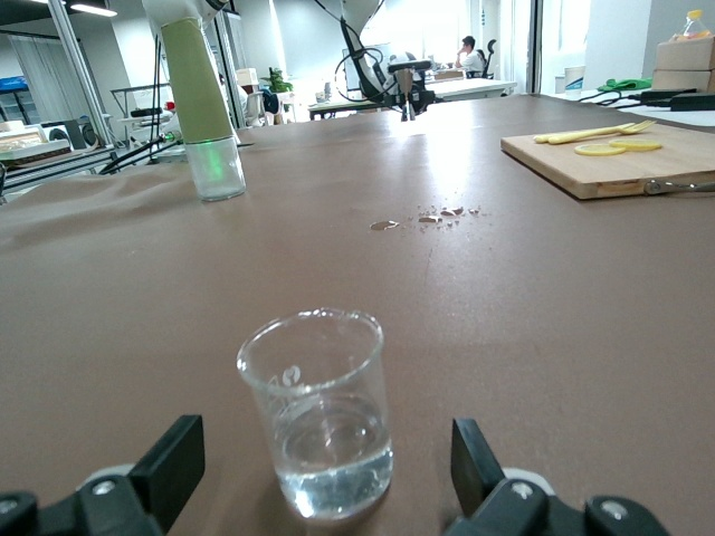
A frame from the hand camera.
How far back from the lens is pixel (x=78, y=477) in centimetres? Leave out the unit. -> 17.9
Which is farther out, pixel (x=200, y=139) or pixel (x=494, y=346)? -> pixel (x=200, y=139)
checking depth order, pixel (x=184, y=476) or pixel (x=336, y=303) nearer the camera? -> pixel (x=184, y=476)
How far back from the lens is pixel (x=562, y=497) in centimetres? Leave out the unit. -> 14.6
